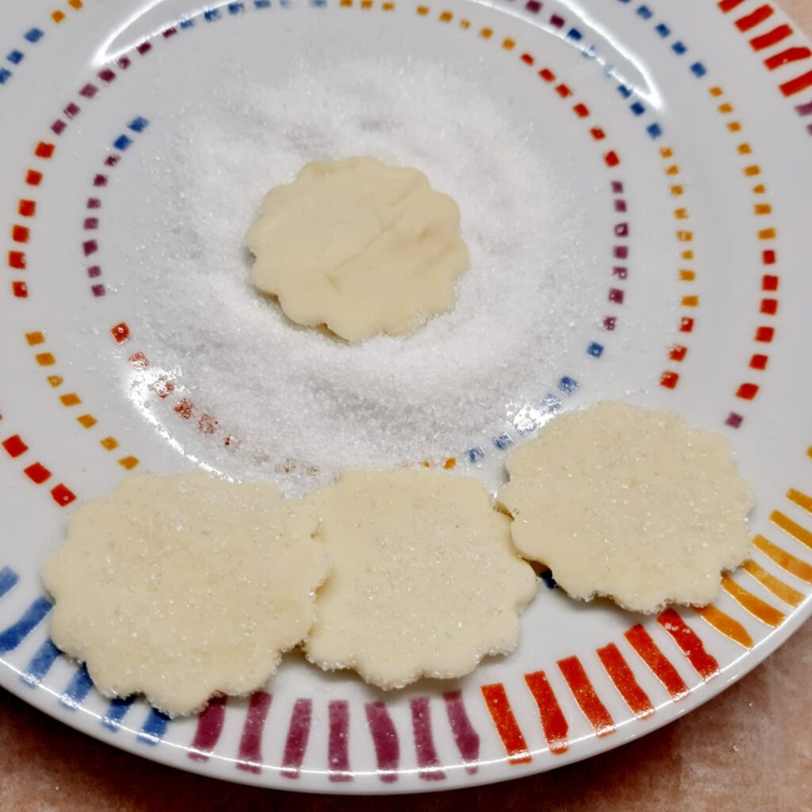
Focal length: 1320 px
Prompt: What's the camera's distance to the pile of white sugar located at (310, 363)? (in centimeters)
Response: roughly 32.6 centimeters

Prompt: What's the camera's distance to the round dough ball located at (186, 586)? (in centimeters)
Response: roughly 27.3 centimeters

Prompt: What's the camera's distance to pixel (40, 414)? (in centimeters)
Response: roughly 30.5 centimeters

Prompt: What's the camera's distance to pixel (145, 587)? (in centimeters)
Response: roughly 27.2 centimeters

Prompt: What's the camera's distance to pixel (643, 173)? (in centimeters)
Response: roughly 36.5 centimeters

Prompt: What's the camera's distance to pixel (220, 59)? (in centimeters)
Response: roughly 38.1 centimeters

